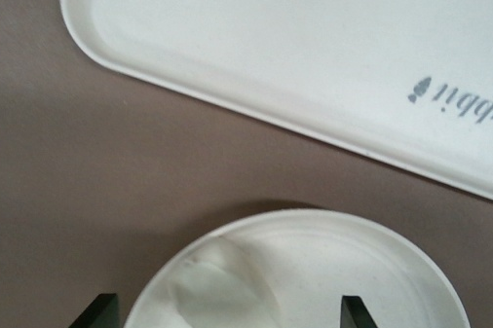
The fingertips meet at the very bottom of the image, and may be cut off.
Which one's nearer to the gripper jaws — the pale bun located at column 231, row 306 or the tray located at column 328, row 45? the pale bun
What left-right shift would put the TCP in line with the plate located at column 386, row 288, in inches? 3.5 inches right
How far is the plate located at column 386, row 288 from me, looking through this camera, in inches? roughly 8.7 inches
